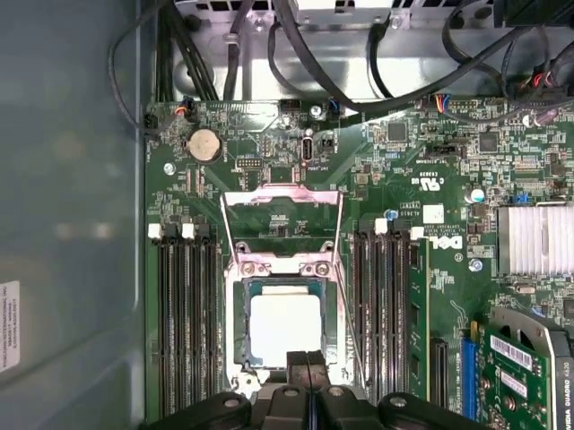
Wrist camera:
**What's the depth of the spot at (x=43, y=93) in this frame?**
The depth is 134 mm.

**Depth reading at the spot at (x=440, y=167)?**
The depth is 226 mm.

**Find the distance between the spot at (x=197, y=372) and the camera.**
The camera is 225 mm from the spot at (x=197, y=372).

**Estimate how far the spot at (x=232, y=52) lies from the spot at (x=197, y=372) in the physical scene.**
That's roughly 214 mm.

